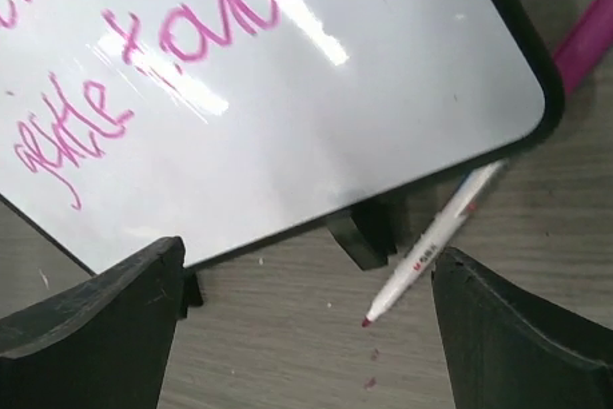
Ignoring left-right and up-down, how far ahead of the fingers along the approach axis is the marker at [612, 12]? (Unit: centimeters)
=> about 7.4 centimeters
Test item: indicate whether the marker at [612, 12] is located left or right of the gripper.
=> right
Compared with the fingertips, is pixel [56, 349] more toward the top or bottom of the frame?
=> bottom
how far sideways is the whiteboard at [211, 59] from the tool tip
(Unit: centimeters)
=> left by 3.6 centimeters
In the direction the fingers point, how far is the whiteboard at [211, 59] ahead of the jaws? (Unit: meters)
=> about 0.080 meters
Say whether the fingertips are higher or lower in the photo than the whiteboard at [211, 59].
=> lower
